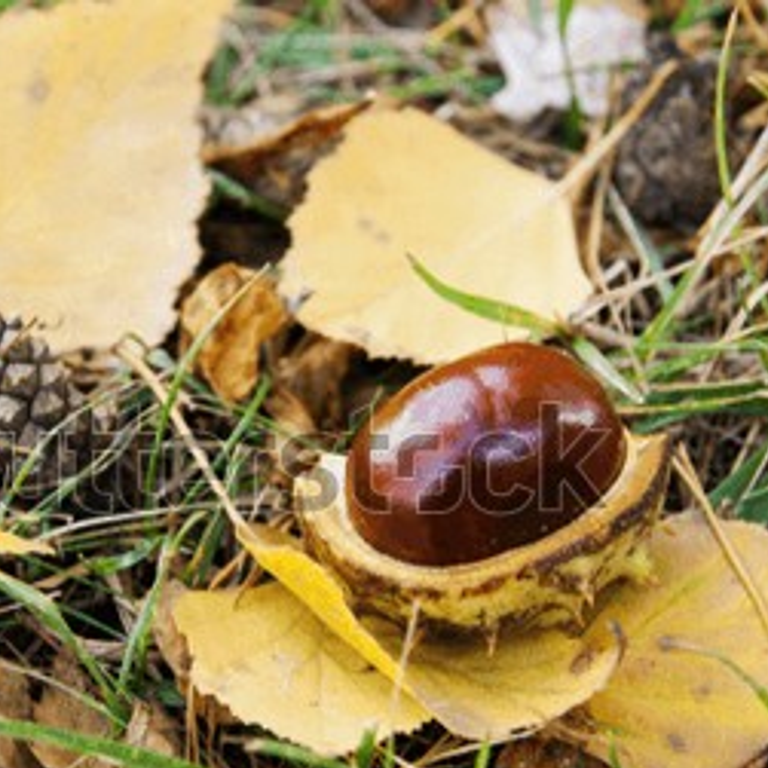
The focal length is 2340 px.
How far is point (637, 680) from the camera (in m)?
0.288
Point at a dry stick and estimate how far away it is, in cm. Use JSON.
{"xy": [757, 607], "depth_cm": 29.1}
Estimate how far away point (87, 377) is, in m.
0.321
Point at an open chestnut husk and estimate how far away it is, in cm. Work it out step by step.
Location: (488, 497)
Endpoints: (304, 530), (668, 460)
Size in the image = sqrt((668 - 304)^2 + (530 - 460)^2) = 371 px
Physical size: about 4.5 cm
Depth = focal length * physical size / size in the image = 2340 * 4.5 / 371 = 28.4 cm
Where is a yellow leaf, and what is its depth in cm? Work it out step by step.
Location: (429, 665)
Endpoints: (231, 613), (589, 696)
Size in the image = sqrt((589 - 231)^2 + (696 - 613)^2) = 367 px
Physical size: about 4.4 cm
Depth = focal length * physical size / size in the image = 2340 * 4.4 / 367 = 28.1 cm
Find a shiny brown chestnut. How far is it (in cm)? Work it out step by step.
Location: (484, 457)
Endpoints: (350, 512), (610, 405)
Size in the image = sqrt((610 - 350)^2 + (512 - 405)^2) = 281 px
Physical size: about 3.4 cm
Depth = focal length * physical size / size in the image = 2340 * 3.4 / 281 = 28.3 cm
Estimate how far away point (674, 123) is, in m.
0.346
